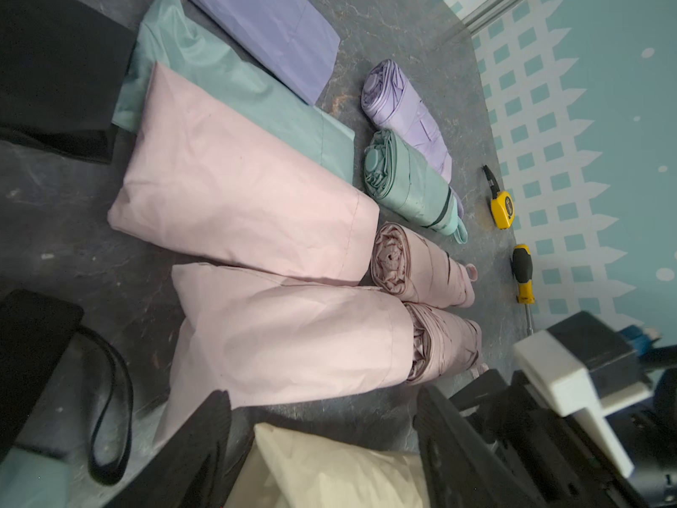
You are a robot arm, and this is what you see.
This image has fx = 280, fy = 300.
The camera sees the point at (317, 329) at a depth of 17.0 cm.
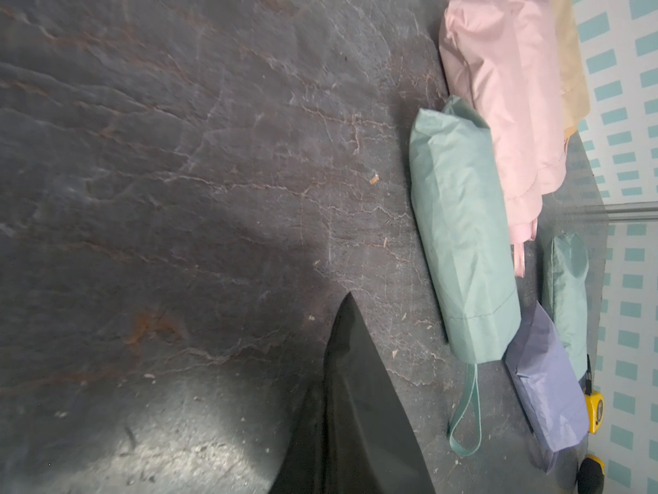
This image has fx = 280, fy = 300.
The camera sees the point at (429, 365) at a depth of 22.0 cm.
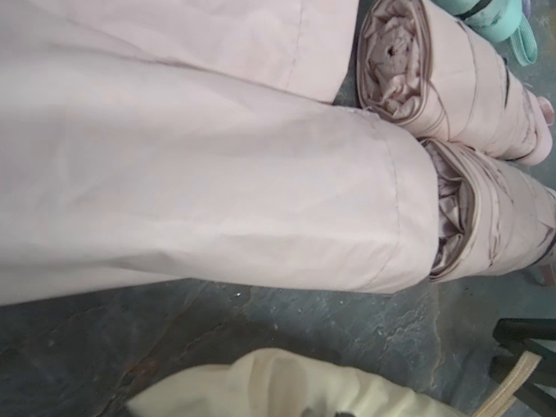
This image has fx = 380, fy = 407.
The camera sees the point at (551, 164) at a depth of 33.2 cm.
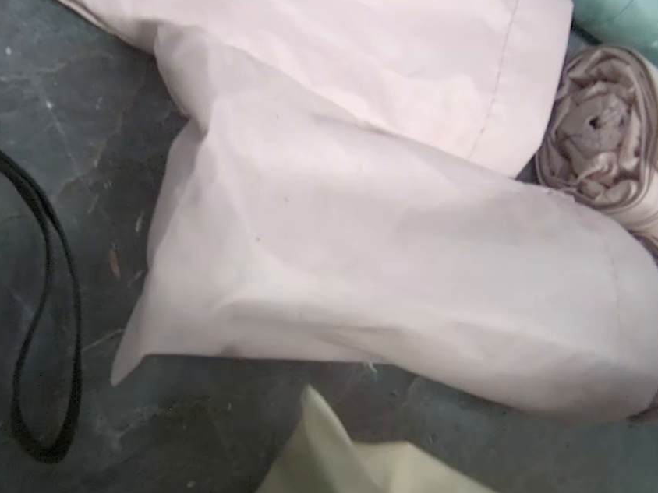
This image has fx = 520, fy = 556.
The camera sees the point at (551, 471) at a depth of 22.7 cm.
